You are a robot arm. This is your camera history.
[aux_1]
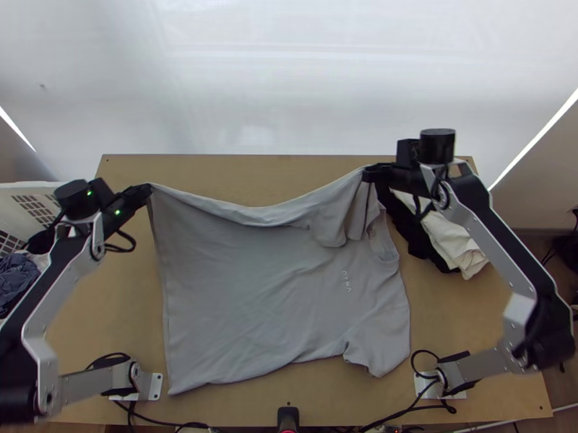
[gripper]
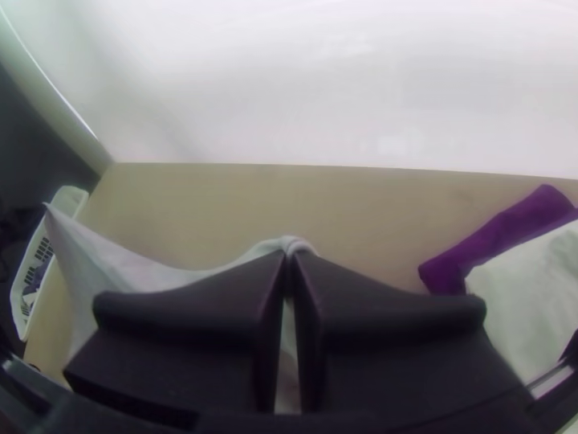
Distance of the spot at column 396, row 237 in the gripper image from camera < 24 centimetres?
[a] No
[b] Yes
[a] No
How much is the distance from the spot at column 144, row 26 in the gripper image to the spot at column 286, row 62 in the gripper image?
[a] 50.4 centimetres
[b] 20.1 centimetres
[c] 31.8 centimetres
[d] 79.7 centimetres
[c] 31.8 centimetres
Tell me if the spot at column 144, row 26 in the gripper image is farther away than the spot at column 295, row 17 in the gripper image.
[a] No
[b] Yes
[b] Yes
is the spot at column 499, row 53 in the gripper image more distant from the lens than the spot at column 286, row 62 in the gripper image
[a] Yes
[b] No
[b] No
